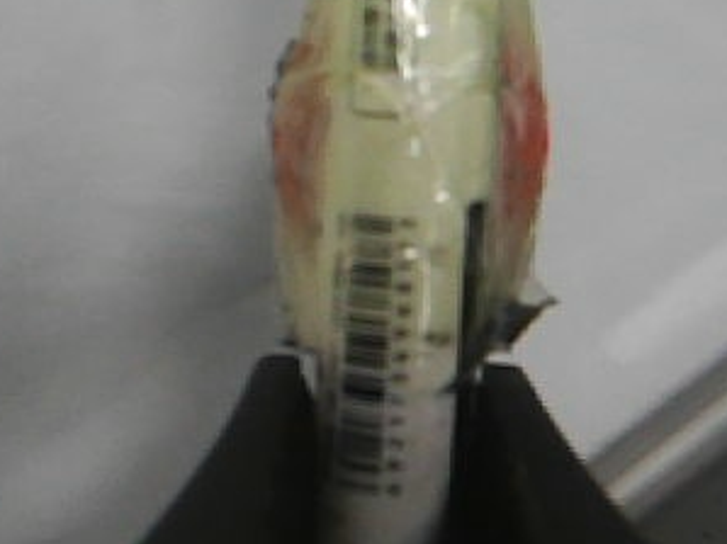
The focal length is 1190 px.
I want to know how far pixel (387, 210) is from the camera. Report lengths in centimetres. 10.3 centimetres.
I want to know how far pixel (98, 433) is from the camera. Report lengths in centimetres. 19.8 centimetres.
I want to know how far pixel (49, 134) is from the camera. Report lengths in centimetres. 17.0 centimetres.
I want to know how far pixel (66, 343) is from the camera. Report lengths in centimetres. 18.8 centimetres.
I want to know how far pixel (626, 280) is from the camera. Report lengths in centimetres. 21.7 centimetres.
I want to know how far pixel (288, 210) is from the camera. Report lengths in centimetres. 11.0 centimetres.
